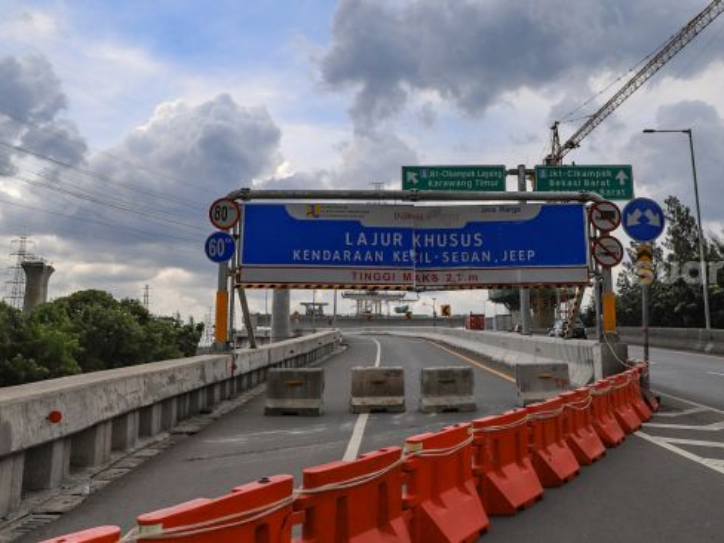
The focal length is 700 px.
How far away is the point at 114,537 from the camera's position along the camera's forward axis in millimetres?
2786

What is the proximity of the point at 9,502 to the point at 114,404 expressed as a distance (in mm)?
2222

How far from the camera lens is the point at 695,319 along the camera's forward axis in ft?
153

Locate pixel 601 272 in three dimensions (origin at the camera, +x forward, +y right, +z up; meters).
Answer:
(15.22, 5.27, -0.02)

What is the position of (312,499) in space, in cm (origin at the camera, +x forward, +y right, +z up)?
(384, -27, -124)

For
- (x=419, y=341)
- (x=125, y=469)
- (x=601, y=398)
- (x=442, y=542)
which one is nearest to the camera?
(x=442, y=542)

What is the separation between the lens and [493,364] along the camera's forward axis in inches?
1014

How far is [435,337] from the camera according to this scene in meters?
56.3

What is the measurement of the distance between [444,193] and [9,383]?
41.5ft

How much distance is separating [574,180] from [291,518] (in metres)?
20.5

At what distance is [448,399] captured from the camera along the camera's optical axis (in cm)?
1233

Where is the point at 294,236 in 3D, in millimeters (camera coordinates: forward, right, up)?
(15511, -1482, 768)

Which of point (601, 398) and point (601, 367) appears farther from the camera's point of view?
point (601, 367)

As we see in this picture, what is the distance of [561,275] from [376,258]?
165 inches

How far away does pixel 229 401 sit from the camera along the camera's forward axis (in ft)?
46.0

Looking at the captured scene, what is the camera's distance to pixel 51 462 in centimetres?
667

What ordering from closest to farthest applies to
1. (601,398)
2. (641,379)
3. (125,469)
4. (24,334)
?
(125,469) < (601,398) < (641,379) < (24,334)

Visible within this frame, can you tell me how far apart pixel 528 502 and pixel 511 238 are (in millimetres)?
10338

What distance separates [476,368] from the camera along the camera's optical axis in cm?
2284

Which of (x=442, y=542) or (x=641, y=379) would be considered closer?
(x=442, y=542)

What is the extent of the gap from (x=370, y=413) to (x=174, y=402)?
340 cm

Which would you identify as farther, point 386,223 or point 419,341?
point 419,341

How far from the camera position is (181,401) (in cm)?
1124
